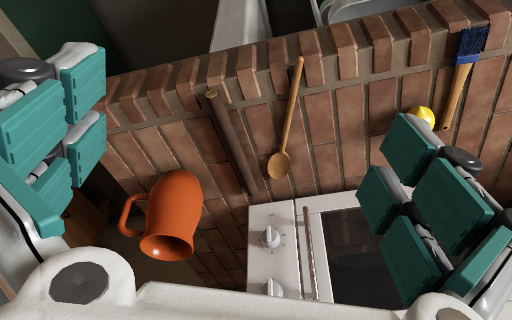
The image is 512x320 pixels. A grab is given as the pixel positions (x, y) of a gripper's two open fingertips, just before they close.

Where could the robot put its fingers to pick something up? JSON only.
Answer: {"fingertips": [[441, 79], [478, 69]]}

